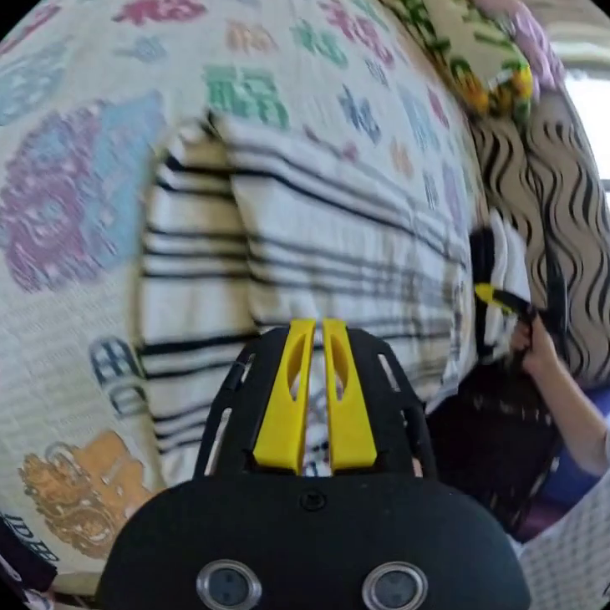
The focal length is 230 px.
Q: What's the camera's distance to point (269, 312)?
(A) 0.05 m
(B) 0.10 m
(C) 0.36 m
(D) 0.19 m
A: D
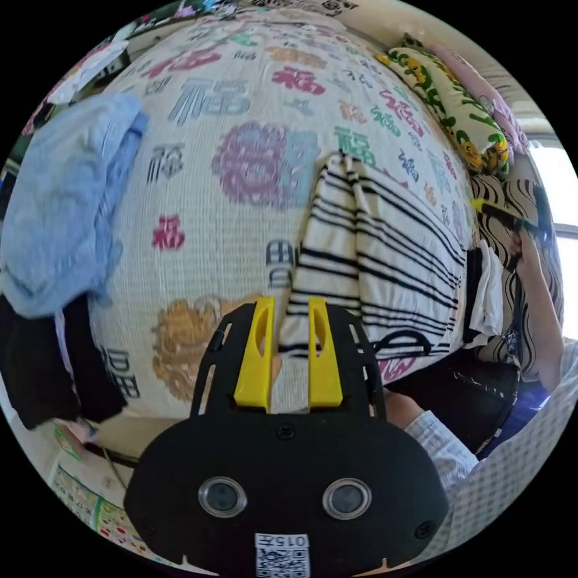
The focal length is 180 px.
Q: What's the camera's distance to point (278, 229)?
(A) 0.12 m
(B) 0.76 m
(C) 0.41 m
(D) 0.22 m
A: D
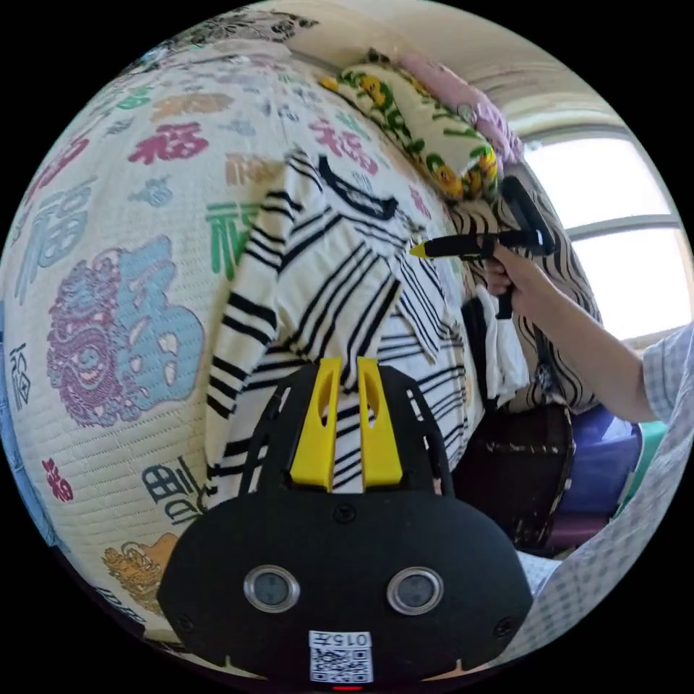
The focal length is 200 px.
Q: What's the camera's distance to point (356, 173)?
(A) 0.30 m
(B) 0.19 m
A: A
